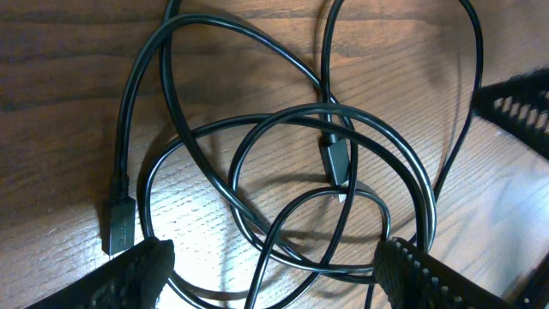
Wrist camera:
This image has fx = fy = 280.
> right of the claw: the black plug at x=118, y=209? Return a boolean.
False
